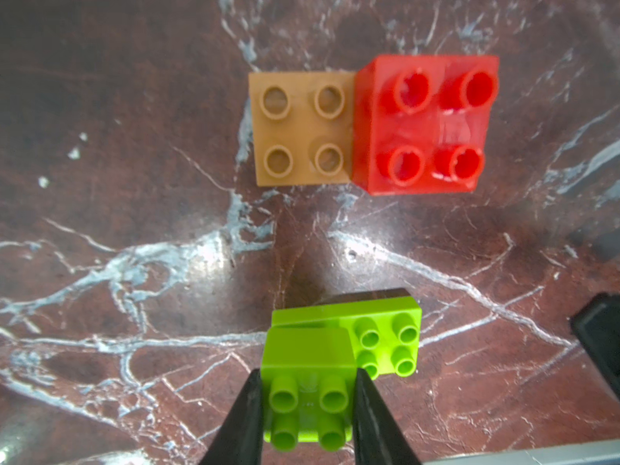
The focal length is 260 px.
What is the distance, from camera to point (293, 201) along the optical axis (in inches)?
3.94

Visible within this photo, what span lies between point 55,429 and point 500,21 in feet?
0.80

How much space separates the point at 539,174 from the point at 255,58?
11.8 cm

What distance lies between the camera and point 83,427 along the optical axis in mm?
124

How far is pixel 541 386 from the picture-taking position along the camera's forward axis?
14.9cm

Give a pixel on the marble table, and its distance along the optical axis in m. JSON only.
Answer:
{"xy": [97, 202], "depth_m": 0.092}

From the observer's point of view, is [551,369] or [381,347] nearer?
[381,347]

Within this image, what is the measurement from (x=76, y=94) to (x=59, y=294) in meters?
0.07

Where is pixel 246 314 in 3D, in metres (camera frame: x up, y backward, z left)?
(-0.034, -0.114, 0.028)

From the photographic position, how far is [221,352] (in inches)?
4.68

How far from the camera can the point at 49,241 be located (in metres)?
0.10

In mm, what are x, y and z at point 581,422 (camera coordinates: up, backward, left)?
(-110, -164, -168)

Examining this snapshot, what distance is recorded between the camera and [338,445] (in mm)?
86

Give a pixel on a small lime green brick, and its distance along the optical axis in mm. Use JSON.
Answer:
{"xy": [308, 362], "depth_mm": 86}

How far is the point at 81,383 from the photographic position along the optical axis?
116 mm

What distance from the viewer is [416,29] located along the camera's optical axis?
8.6cm

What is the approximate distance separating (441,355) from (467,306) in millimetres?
28

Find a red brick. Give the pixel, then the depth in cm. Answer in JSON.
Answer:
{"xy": [424, 124], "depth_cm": 6.7}

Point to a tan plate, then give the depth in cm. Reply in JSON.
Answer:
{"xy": [298, 128], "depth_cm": 8.2}

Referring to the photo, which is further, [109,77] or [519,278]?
[519,278]

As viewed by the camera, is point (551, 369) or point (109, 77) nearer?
point (109, 77)
